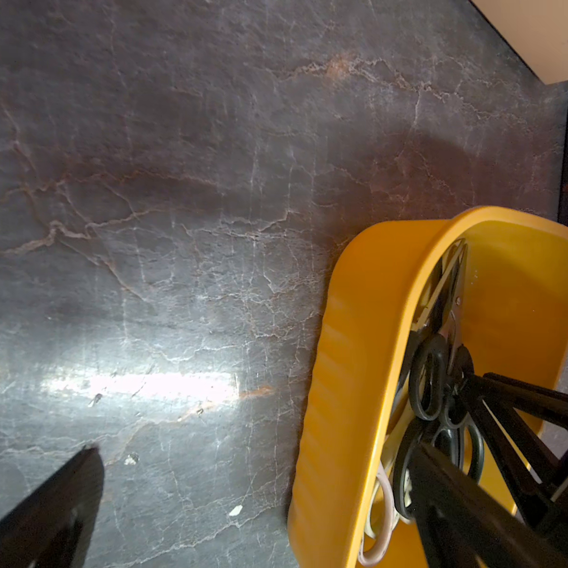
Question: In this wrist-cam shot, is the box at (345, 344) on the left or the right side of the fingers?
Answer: right

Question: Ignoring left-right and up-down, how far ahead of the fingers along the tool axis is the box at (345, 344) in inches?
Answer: 2.7 in

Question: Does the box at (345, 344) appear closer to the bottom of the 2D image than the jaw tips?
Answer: no

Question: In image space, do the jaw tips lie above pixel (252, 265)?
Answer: no

